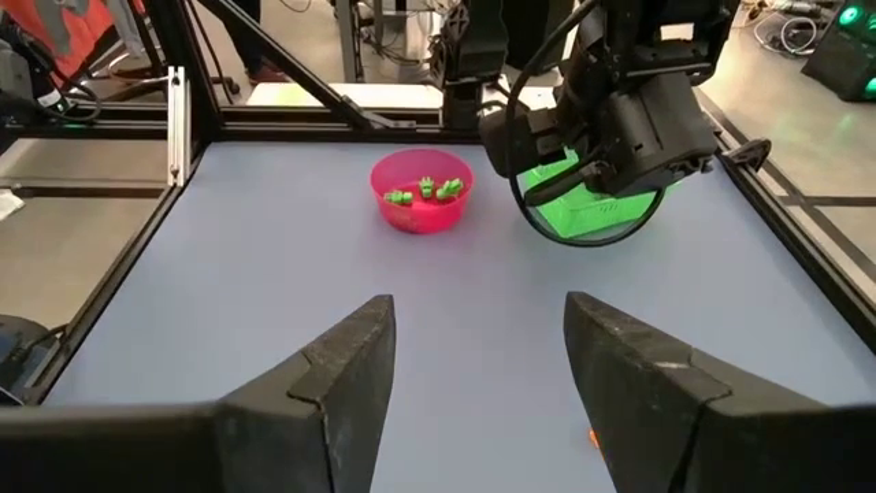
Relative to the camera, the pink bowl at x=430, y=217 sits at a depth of 48.1 cm.
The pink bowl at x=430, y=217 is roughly 11.3 cm across.
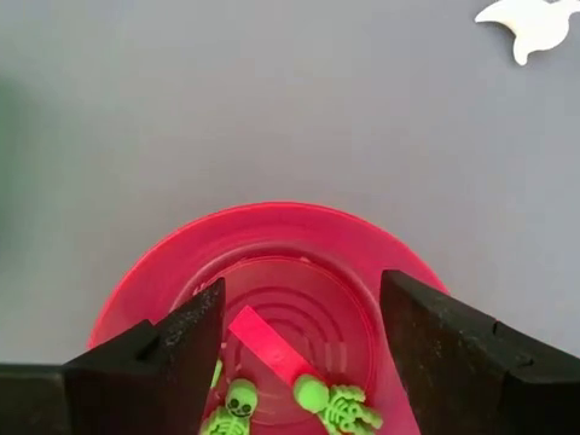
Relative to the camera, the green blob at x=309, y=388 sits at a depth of 14.3 cm.
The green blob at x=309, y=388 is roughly 1.3 cm across.
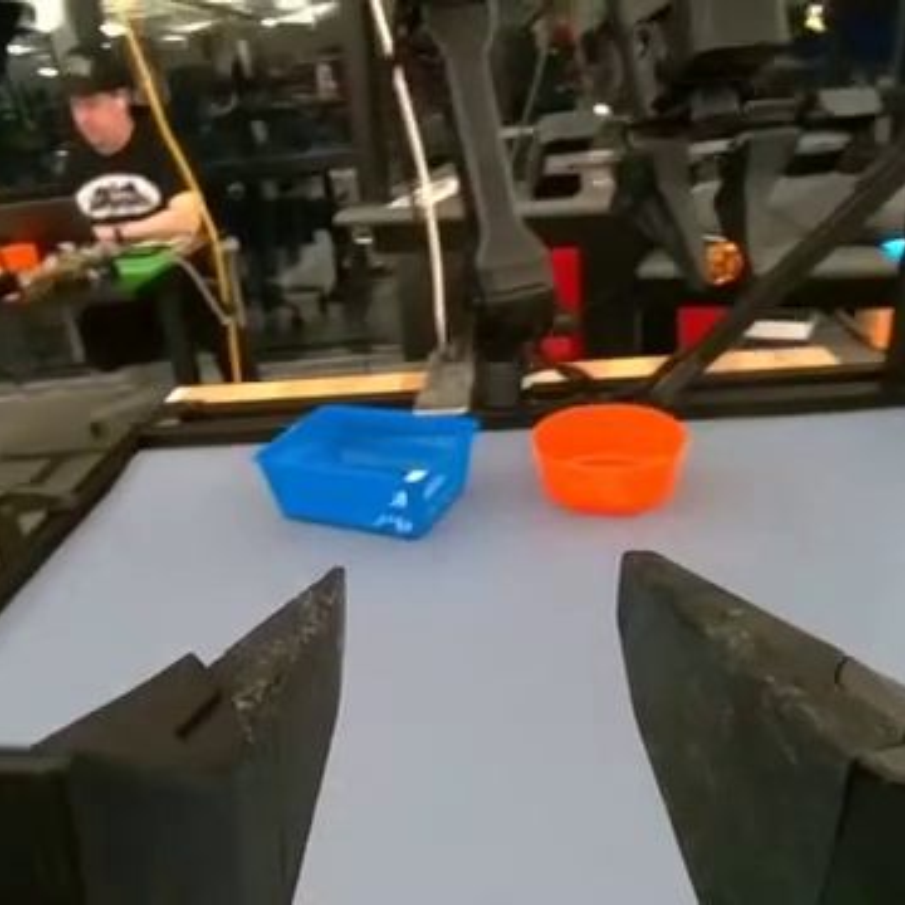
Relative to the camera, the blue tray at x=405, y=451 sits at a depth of 69.8 cm.
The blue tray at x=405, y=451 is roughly 17.1 cm across.
